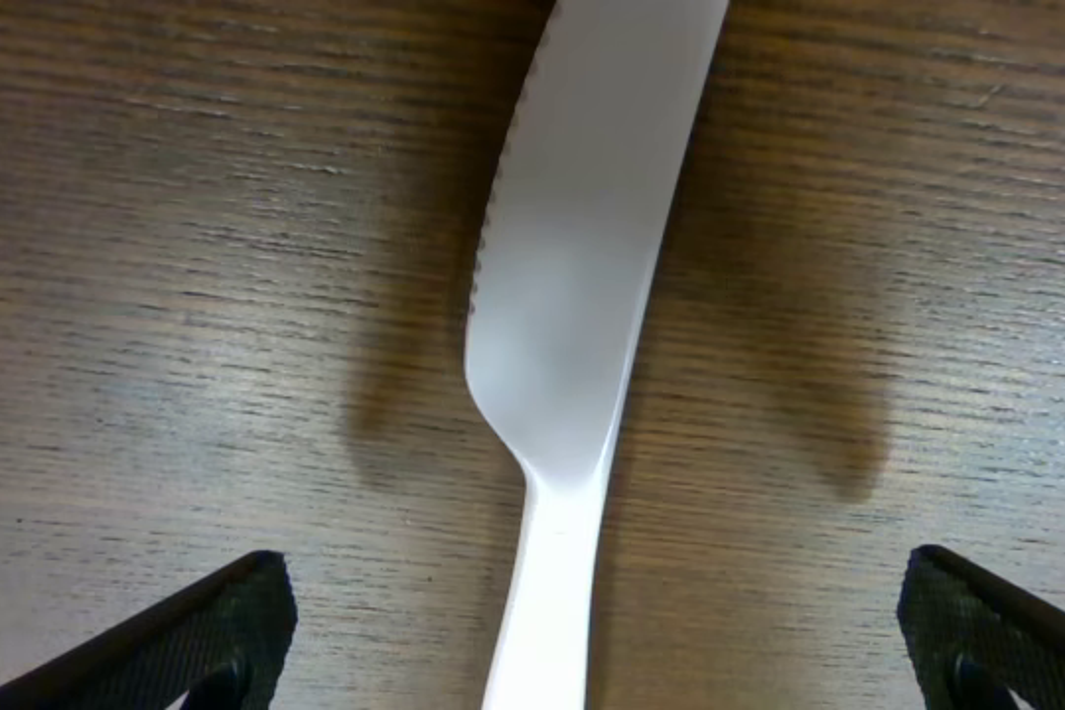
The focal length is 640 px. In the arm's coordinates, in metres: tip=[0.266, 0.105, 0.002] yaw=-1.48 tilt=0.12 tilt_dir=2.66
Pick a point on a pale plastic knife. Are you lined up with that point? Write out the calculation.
Pale plastic knife: at (610, 95)
Where the gripper would land: (599, 536)
Offset right in the image ~ 0.000 m
Offset up in the image ~ 0.066 m
Image right, in the arm's axes = (cos(yaw), sin(yaw)) = (cos(-1.48), sin(-1.48)) = (0.091, -0.996)
Image up, in the arm's axes = (-sin(yaw), cos(yaw)) = (0.996, 0.091)
Move = offset right * image right + offset up * image up = 0.000 * (0.091, -0.996) + 0.066 * (0.996, 0.091) = (0.066, 0.006) m
Target = tip + move = (0.266, 0.105) + (0.066, 0.006) = (0.332, 0.111) m
Distance to move = sqrt(0.066**2 + 0.006**2) = 0.066 m
Lined up (within 0.02 m)? 0.066 >= 0.02, so no
